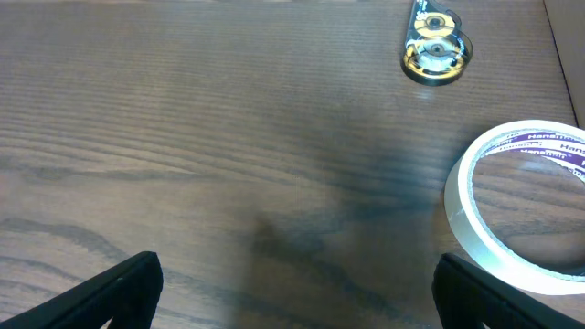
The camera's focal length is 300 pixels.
<question>Express the location of the black-and-yellow correction tape dispenser relative to the camera as a 3D vector in millimeters, with the axes being x forward, y left, z up.</question>
<answer>213, -103, 87</answer>
<question>Estimate the offset from the camera to the white tape roll in millimeters, expressed along x forward, y left, z up.</question>
<answer>168, -146, 14</answer>
